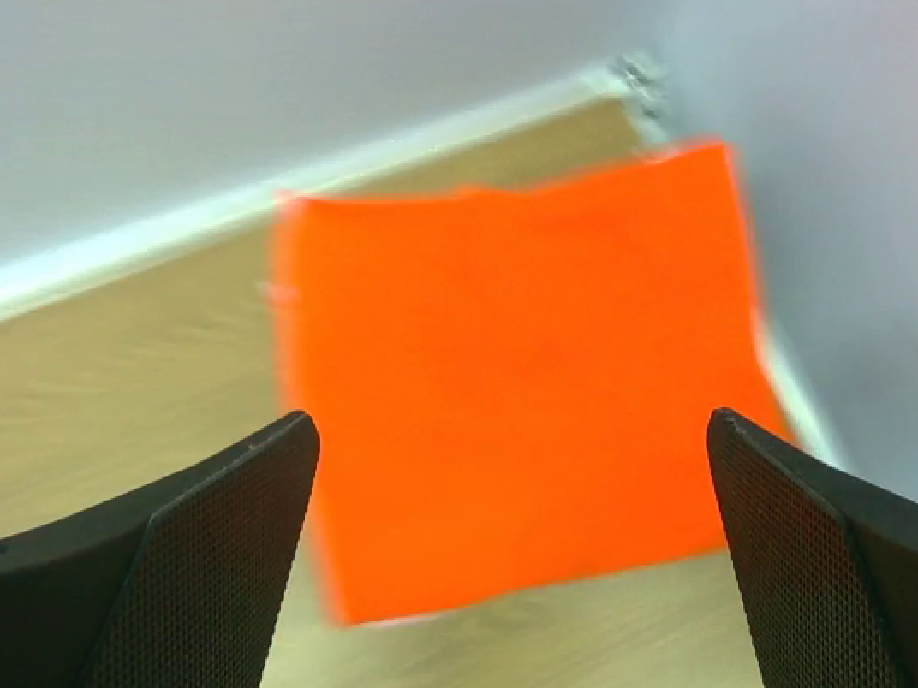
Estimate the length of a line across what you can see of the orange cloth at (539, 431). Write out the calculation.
True size: about 20.0 cm
Opposite edges: (491, 192), (569, 579)
Size in pixels = sqrt((569 - 491)^2 + (579 - 192)^2) = 395 px
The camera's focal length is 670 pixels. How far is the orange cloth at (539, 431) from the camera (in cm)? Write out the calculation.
Distance = focal length * true size / size in pixels = 670 * 20.0 / 395 = 33.9 cm
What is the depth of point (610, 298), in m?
0.351
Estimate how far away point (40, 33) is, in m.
0.297
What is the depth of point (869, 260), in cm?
35.5
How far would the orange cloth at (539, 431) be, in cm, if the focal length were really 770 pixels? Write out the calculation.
Distance = focal length * true size / size in pixels = 770 * 20.0 / 395 = 39.0 cm
